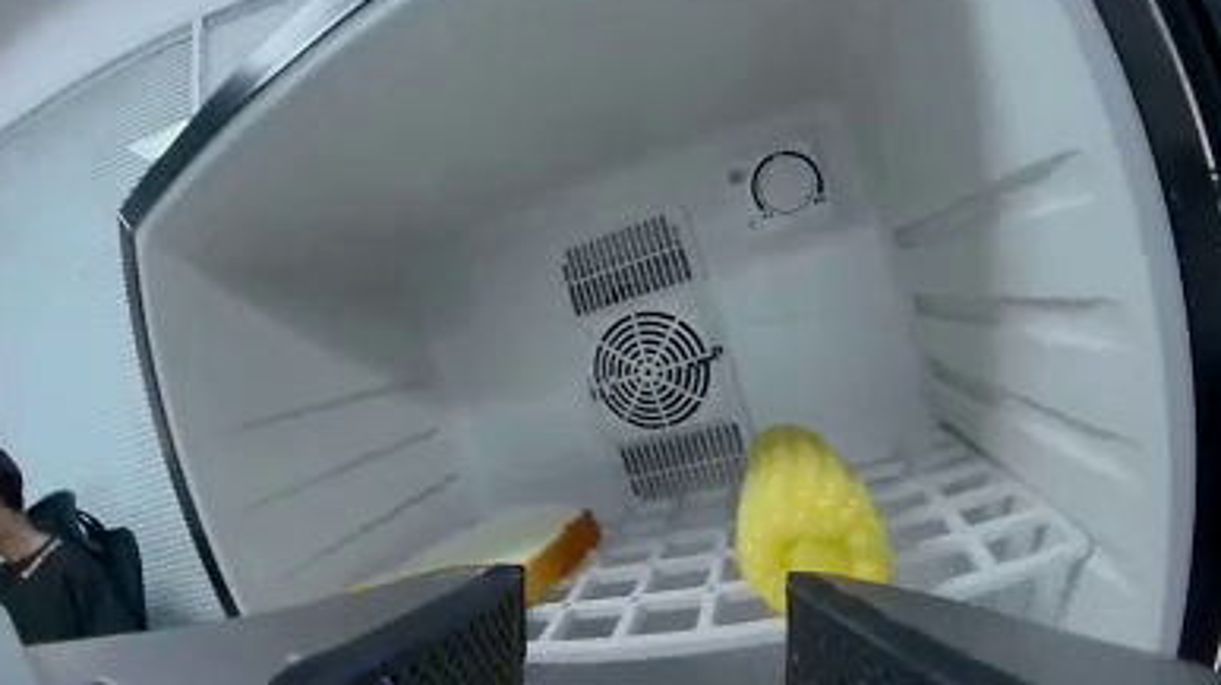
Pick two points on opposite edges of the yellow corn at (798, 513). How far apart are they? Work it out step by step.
True span ≈ 4.3 cm
Edges: (736, 532), (869, 492)
Apparent span = √((869 - 736)² + (532 - 492)²) = 139 px
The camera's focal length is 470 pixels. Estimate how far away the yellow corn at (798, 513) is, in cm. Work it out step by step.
Depth = focal length × true span / apparent span = 470 × 4.3 / 139 = 14.5 cm
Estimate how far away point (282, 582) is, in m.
0.197
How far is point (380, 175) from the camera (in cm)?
20.6
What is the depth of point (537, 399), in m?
0.348
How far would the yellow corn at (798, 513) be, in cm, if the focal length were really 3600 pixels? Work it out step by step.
Depth = focal length × true span / apparent span = 3600 × 4.3 / 139 = 111.4 cm
